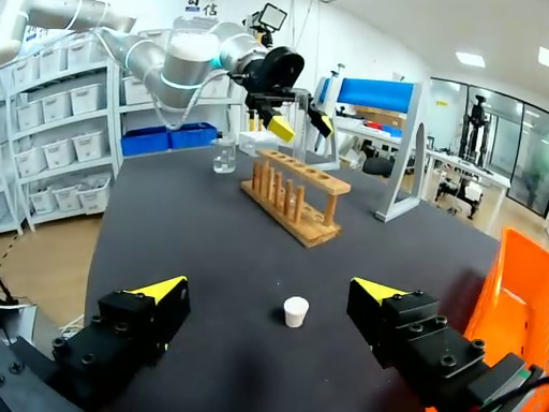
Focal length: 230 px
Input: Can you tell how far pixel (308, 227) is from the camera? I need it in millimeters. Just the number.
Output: 338
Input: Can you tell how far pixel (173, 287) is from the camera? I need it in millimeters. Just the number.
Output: 86
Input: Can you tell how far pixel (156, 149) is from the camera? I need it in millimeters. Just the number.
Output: 1653
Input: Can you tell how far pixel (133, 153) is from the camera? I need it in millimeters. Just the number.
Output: 1576
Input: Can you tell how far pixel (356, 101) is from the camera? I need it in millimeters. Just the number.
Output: 445
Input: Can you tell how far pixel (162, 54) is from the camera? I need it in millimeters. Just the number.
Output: 395
